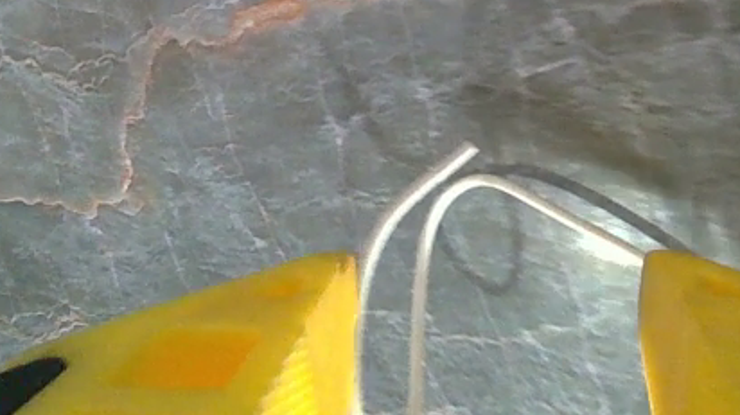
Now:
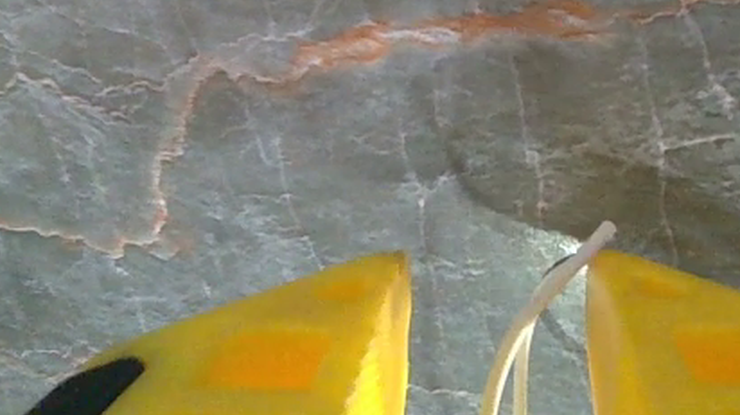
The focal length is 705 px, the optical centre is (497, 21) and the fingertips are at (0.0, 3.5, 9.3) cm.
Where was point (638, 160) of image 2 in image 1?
[505, 88]
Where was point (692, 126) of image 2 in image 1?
[544, 54]
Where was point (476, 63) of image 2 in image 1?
[375, 15]
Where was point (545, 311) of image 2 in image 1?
[440, 228]
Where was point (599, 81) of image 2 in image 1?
[470, 22]
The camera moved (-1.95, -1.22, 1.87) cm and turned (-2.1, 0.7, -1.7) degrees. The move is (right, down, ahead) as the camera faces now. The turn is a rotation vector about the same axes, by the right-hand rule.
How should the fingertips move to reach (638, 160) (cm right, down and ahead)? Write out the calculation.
Same point in image 1: (505, 88)
Lens distortion: small
Without the rotation = (505, 88) rotated by (2.1, -0.7, 1.7) degrees = (495, 62)
Parallax in x = 495 - 638 = -143 px
Pixels from centre = 495 - 497 = -2 px
Depth = (focal length * move right - pixels from centre * move ahead) / parallax = (705 * (-1.95) - (-2) * 1.87) / (-143) = (-1374.75 - (-3.74)) / (-143) = -1371.01 / (-143) = 9.6 cm
Right of the camera = (x - centre x) * depth / focal length = (638 - 497) * 9.6 / 705 = 1.9 cm
Down from the camera = (y - centre y) * depth / focal length = (160 - 21) * 9.6 / 705 = 1.9 cm
Offset = (right, down, depth) - fingertips = (1.9, 1.9, 9.6) - (0.0, 3.5, 9.3) = (1.9, -1.6, 0.3) cm
Between the fingers? maybe
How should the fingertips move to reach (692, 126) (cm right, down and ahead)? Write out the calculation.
Same point in image 1: (544, 54)
Lens distortion: small
Without the rotation = (544, 54) rotated by (2.1, -0.7, 1.7) degrees = (535, 29)
Parallax in x = 535 - 692 = -157 px
Pixels from centre = 535 - 497 = 38 px
Depth = (focal length * move right - pixels from centre * move ahead) / parallax = (705 * (-1.95) - 38 * 1.87) / (-157) = (-1374.75 - 71.06) / (-157) = -1445.81 / (-157) = 9.2 cm
Right of the camera = (x - centre x) * depth / focal length = (692 - 497) * 9.2 / 705 = 2.5 cm
Down from the camera = (y - centre y) * depth / focal length = (126 - 21) * 9.2 / 705 = 1.4 cm
Offset = (right, down, depth) - fingertips = (2.5, 1.4, 9.2) - (0.0, 3.5, 9.3) = (2.5, -2.1, -0.1) cm
Between the fingers? no
